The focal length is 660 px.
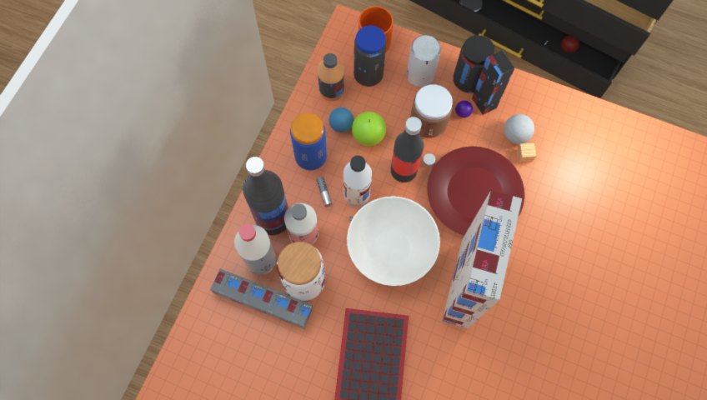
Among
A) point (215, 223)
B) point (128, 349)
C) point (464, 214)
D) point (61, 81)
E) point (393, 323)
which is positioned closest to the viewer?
point (61, 81)

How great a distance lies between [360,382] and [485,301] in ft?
1.133

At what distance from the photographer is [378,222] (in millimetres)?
1421

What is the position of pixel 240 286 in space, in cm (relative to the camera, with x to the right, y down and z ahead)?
(-23.0, 17.6, 134.6)

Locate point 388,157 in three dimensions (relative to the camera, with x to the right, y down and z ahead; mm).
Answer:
(78, -97, 1488)

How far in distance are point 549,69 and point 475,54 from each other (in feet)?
3.437

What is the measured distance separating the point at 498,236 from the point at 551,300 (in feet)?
1.160

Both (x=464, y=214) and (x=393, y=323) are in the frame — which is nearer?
(x=393, y=323)

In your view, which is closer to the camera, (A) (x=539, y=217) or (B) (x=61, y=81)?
(B) (x=61, y=81)

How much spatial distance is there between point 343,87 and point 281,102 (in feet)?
2.849

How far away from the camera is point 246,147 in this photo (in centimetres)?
222.7

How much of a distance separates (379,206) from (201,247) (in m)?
0.947

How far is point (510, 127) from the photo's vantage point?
1454 mm

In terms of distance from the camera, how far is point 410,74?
151.7cm

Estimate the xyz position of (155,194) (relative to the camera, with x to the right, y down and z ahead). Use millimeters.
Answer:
(-500, -14, 1669)

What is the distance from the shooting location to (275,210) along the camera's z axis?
1288mm

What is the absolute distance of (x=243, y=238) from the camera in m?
1.207

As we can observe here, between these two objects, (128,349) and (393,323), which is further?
(128,349)

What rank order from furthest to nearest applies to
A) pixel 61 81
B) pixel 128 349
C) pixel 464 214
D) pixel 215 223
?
1. pixel 215 223
2. pixel 128 349
3. pixel 464 214
4. pixel 61 81

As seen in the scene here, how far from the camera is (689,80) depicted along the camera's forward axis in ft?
7.823

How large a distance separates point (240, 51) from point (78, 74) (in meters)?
0.729

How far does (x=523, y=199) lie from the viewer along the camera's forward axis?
1.440 meters

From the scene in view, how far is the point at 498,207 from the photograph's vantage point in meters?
1.127
